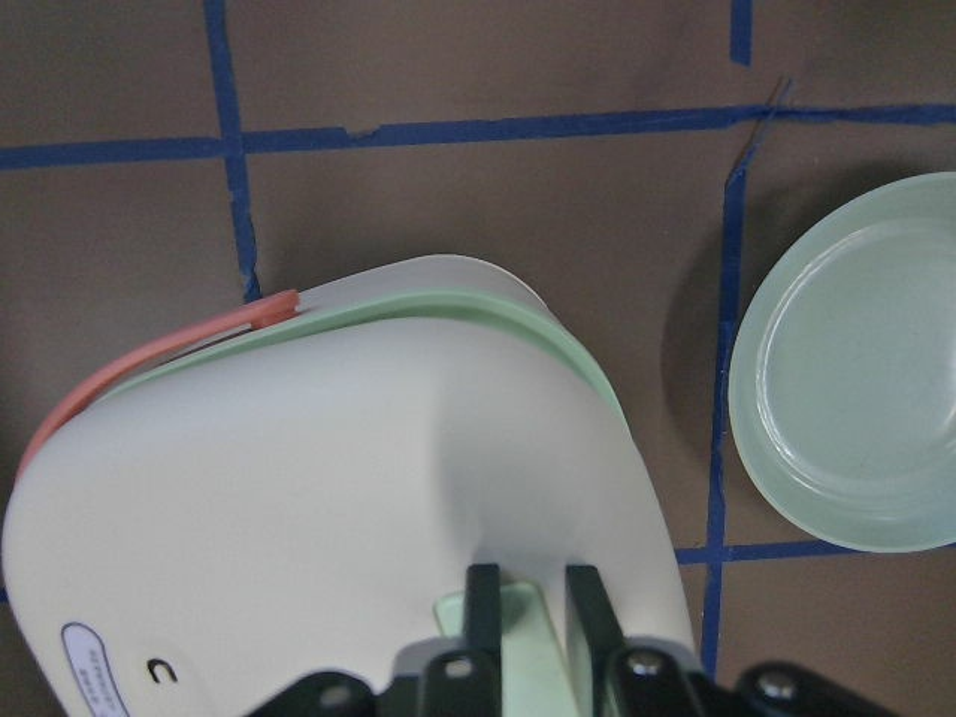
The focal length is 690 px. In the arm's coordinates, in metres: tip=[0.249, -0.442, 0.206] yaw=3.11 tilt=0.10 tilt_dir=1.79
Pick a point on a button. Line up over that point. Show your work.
Button: pixel (523, 641)
Spot straight below the gripper: (524, 565)
Error right in the image ≈ -0.004 m
Error up in the image ≈ 0.014 m (measured in the arm's xy plane; from this camera angle, the point appears below the landing spot)
Image right, in the arm's axes = (cos(yaw), sin(yaw)) = (cos(3.11), sin(3.11)) = (-1.000, 0.032)
Image up, in the arm's axes = (-sin(yaw), cos(yaw)) = (-0.032, -1.000)
Move = error right × image right + error up × image up = -0.004 × (-1.000, 0.032) + 0.014 × (-0.032, -1.000) = (0.004, -0.014) m
New position = tip + move = (0.249, -0.442) + (0.004, -0.014) = (0.253, -0.456) m
Length of the move = √(0.004² + (-0.014)²) = 0.015 m
Lined up to begin with (within 0.02 m)? 0.015 < 0.02, so yes
